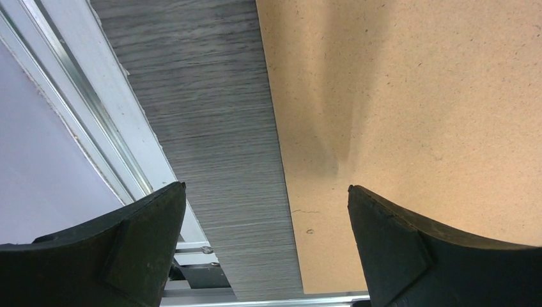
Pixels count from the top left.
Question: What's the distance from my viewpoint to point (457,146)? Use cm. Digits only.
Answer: 15.0

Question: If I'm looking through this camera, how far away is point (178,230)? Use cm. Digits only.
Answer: 13.7

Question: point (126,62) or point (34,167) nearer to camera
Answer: point (126,62)

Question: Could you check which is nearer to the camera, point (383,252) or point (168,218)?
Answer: point (383,252)

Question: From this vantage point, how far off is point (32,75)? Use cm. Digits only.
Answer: 17.5

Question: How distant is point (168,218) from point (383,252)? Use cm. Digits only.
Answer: 9.1

